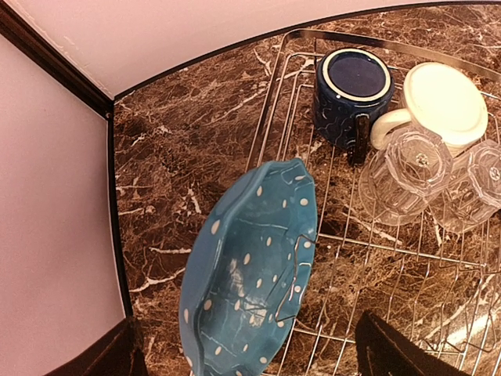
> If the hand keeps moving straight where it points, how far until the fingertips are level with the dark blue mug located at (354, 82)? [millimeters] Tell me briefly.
191 mm from the fingertips.
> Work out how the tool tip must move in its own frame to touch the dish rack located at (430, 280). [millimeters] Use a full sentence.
Move the gripper 223 mm right, 118 mm down and 129 mm forward.
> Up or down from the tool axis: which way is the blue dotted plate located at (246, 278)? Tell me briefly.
Go down.
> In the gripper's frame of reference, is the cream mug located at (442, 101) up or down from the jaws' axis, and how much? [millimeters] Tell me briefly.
82 mm up in the wrist view.
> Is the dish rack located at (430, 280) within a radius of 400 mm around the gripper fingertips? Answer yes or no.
yes
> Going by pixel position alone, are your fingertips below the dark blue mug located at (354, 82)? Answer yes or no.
Yes.
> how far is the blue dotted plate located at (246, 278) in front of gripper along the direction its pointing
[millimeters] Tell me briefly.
Around 88 mm forward.
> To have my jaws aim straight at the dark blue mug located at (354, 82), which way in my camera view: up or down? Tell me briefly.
Go up.
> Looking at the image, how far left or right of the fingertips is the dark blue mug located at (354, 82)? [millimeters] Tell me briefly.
103 mm right.
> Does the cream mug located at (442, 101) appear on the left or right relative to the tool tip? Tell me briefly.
Easy: right.
